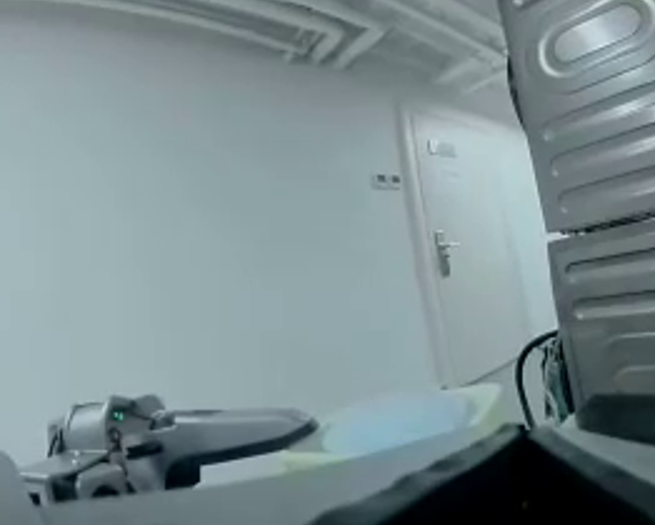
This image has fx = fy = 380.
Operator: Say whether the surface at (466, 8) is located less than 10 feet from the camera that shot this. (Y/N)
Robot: Y
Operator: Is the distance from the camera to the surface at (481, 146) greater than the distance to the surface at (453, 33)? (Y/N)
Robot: Y
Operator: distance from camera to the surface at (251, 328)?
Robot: ~6.9 feet
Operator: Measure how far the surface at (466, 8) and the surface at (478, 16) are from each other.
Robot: ~0.4 feet
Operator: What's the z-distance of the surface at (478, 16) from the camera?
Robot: ~6.7 feet
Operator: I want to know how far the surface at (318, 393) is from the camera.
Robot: ~7.3 feet
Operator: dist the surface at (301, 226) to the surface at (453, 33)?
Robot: ~5.2 feet
